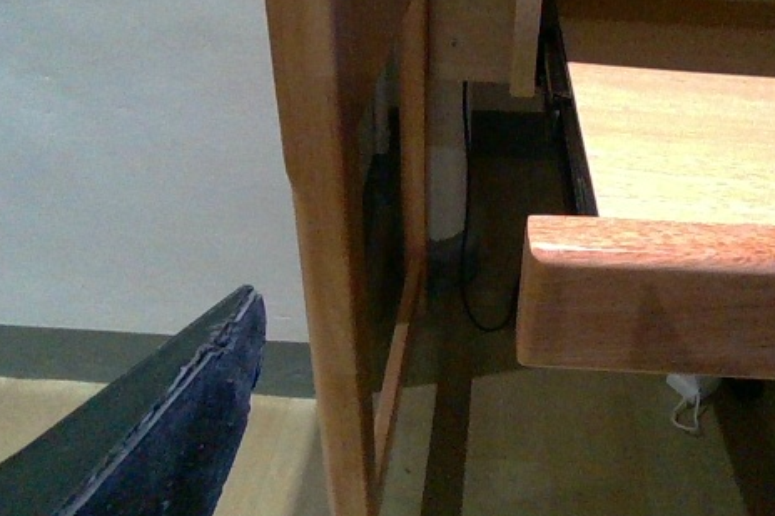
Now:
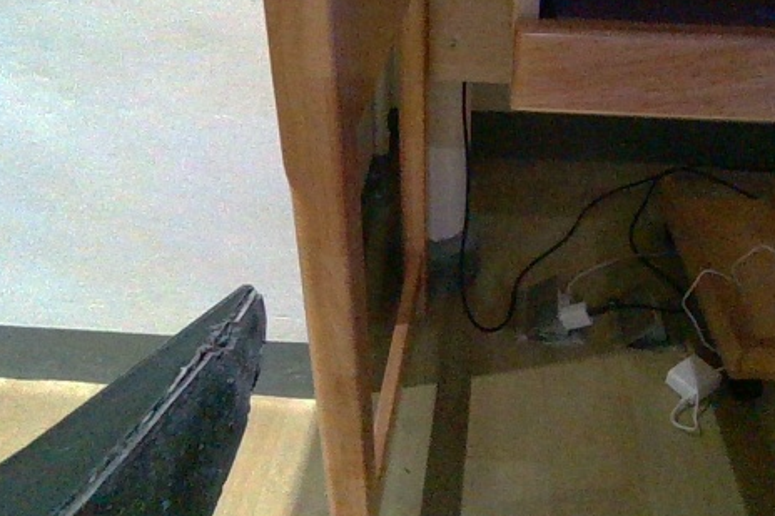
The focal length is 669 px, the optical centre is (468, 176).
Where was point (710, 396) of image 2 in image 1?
[711, 396]
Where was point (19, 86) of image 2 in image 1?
[19, 84]
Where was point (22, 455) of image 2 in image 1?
on the gripper
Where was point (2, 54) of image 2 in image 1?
[2, 53]
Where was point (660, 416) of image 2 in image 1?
[660, 416]
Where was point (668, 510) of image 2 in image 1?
[669, 510]
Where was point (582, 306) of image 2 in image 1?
hidden
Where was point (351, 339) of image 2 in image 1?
[352, 339]
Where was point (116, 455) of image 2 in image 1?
on the gripper
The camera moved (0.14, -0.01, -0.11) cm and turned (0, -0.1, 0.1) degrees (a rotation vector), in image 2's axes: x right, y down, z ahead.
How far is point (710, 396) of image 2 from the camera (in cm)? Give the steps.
Match in image 1: (711, 396)
Lens distortion: small
With the camera's turn undone = (711, 396) rotated by (0, 0.1, -0.1) degrees = (713, 396)
Parallax in x = 713 - 710 = 3 px, too small to triangulate
Depth: about 96.0 cm
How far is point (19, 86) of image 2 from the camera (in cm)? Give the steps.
Match in image 1: (19, 84)
Lens distortion: small
With the camera's turn undone = (19, 84) rotated by (0, 0.1, -0.1) degrees = (21, 85)
Parallax in x = 21 - 19 = 2 px, too small to triangulate
Depth: about 68.9 cm
